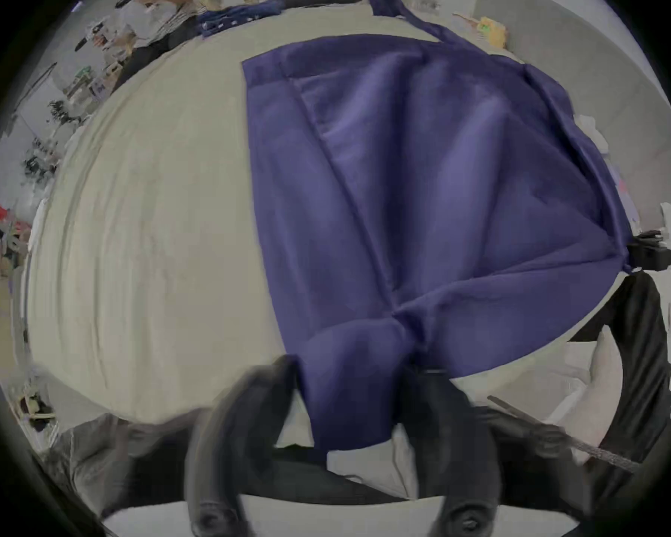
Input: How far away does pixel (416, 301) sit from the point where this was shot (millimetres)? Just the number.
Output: 143
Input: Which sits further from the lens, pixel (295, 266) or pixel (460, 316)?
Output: pixel (295, 266)
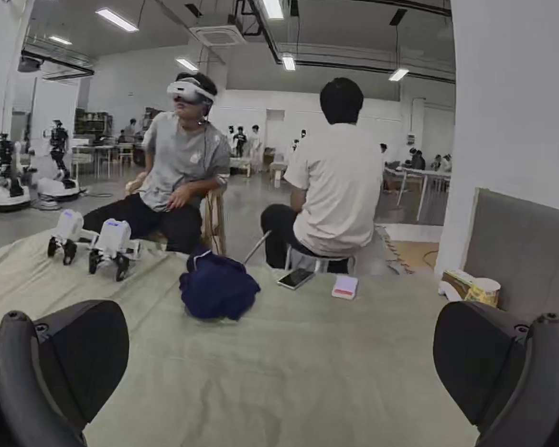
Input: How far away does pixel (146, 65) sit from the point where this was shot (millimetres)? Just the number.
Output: 7906
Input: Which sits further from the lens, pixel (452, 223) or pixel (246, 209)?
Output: pixel (246, 209)
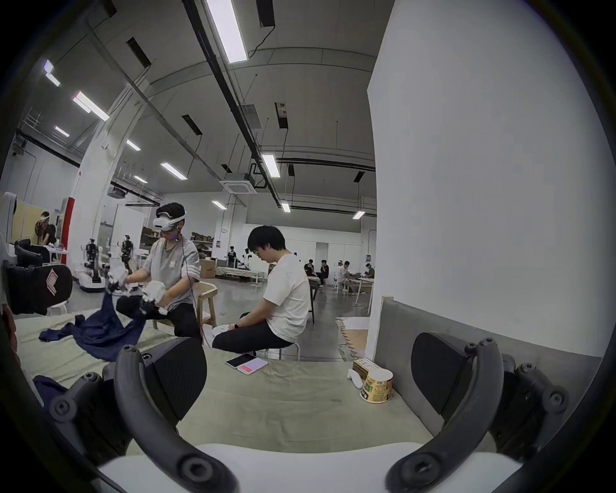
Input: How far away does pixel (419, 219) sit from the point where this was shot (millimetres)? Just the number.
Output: 787
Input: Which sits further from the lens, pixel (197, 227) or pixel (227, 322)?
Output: pixel (197, 227)
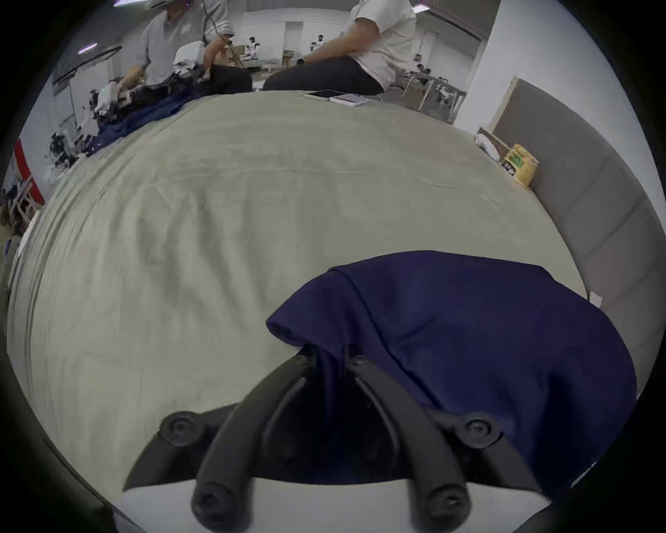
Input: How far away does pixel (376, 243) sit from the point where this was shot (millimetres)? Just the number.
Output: 160
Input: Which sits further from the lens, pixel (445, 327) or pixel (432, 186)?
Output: pixel (432, 186)
